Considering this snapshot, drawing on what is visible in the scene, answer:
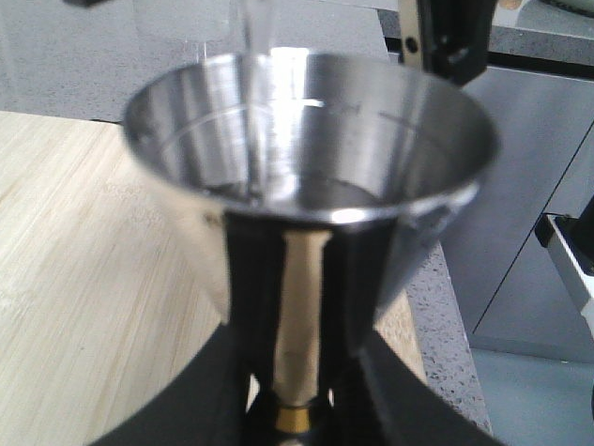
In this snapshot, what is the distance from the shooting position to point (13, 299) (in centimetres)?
19.4

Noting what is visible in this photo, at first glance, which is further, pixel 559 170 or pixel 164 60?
pixel 559 170

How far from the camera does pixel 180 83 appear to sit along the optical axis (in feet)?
0.31

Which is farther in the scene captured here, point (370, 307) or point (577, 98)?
point (577, 98)

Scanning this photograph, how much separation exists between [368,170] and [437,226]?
4.9 centimetres

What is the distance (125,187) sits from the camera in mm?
258

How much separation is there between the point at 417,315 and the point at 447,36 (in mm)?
152

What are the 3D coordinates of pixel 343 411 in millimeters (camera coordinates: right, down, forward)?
(9, 36, 90)

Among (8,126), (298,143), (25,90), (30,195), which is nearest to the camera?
(298,143)

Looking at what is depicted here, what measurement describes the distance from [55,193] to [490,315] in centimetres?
105.9

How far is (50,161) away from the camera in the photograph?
0.877 ft

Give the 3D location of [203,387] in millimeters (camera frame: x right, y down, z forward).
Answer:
(-14, 25, 73)

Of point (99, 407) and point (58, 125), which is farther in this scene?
point (58, 125)

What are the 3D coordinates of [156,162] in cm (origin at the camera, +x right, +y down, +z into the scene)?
(-2.5, -1.1, 8.2)

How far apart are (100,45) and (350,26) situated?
0.31m

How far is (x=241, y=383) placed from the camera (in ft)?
0.27

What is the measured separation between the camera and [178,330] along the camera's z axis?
0.627 feet

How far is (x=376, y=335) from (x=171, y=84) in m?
0.06

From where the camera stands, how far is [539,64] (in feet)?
2.34

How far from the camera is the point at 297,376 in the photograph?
83 mm

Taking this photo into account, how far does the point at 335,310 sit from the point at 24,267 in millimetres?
188

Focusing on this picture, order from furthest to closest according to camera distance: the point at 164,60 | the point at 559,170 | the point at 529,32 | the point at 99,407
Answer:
the point at 559,170 > the point at 529,32 > the point at 164,60 > the point at 99,407

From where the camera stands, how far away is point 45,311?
0.19m
